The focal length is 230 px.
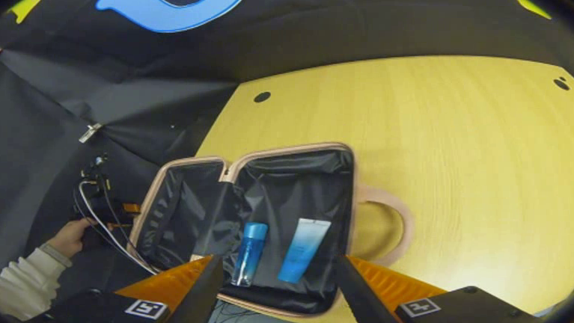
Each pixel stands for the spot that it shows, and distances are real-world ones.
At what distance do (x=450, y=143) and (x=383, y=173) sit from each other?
150 millimetres

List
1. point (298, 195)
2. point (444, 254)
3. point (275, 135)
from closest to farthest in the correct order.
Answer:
point (444, 254) < point (298, 195) < point (275, 135)

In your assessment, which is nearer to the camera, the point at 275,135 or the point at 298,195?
the point at 298,195

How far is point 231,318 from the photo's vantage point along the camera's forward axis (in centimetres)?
85.1

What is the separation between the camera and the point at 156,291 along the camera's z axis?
0.259 feet

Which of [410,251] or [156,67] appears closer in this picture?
[410,251]

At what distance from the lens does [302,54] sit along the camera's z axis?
592 millimetres

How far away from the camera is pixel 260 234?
0.347m

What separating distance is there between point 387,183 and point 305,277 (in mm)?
205

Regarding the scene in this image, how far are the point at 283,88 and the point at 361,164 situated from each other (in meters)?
0.373

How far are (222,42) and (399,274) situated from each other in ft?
2.264

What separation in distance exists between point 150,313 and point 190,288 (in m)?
0.038

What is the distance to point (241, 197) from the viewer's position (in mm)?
395

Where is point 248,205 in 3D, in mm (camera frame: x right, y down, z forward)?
(-70, 90, 399)

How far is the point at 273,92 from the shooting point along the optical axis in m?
0.633

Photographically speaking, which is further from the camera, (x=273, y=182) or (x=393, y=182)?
(x=273, y=182)

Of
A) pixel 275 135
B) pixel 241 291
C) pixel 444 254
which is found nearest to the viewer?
pixel 444 254

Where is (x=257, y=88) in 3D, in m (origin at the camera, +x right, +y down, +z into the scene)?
(-0.092, -0.269, 0.691)

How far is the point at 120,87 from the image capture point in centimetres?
48.3

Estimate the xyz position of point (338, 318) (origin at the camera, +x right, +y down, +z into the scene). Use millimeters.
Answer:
(78, 240, 231)

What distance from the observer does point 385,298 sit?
0.080 metres

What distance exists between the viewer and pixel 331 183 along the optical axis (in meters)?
0.366

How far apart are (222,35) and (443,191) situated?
65.9 cm
